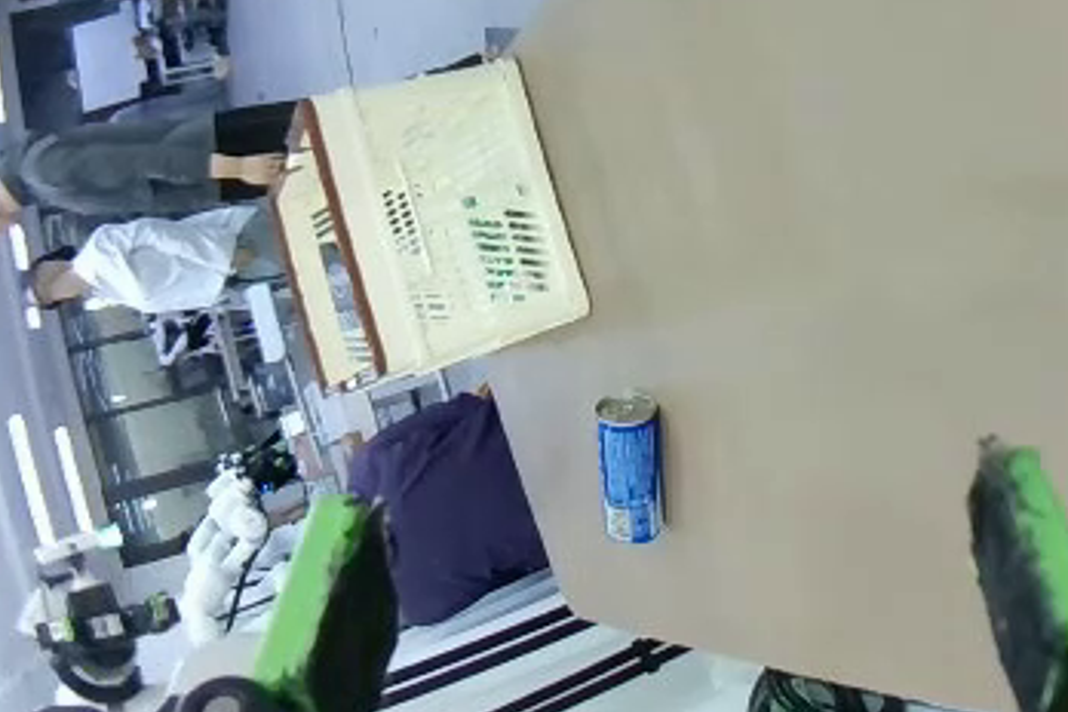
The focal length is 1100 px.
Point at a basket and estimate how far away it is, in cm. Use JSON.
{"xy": [428, 250], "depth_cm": 95.1}
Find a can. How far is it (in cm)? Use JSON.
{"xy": [630, 421], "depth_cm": 90.4}
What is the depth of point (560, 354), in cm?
110.2
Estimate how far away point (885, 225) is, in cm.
61.7
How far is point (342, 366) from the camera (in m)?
1.221
